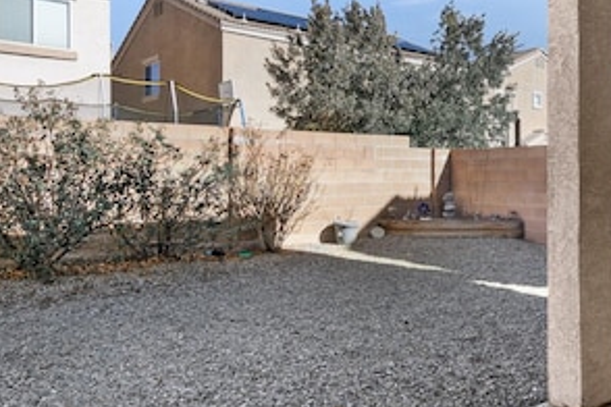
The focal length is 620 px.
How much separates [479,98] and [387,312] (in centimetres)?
1088

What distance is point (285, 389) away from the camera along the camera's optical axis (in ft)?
11.3

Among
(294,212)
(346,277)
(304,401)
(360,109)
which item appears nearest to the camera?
(304,401)

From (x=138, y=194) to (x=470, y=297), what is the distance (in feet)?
13.0

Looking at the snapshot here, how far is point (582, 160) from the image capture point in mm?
2760

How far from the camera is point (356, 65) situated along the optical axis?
511 inches

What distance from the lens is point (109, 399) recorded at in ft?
11.2

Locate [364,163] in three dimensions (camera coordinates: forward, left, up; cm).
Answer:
(966, -97, 64)

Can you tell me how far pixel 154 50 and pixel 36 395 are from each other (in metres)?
15.6

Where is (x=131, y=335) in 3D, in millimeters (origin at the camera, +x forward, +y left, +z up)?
(4664, 1189, -924)

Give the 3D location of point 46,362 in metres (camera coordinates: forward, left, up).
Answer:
(4.09, 1.53, -0.96)

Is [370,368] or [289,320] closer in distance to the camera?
[370,368]

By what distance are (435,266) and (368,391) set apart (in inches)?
160

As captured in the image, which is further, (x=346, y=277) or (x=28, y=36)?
(x=28, y=36)

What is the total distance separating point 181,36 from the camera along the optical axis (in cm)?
1636

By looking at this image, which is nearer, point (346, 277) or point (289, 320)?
point (289, 320)

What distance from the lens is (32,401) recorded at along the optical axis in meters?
3.44

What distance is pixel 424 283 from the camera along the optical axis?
6226mm

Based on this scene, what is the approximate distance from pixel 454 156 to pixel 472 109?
4.62m

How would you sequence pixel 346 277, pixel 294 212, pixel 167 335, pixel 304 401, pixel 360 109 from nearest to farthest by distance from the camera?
pixel 304 401, pixel 167 335, pixel 346 277, pixel 294 212, pixel 360 109

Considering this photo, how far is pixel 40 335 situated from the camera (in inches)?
185

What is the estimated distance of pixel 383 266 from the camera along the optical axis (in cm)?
730

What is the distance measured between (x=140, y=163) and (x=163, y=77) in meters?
10.7
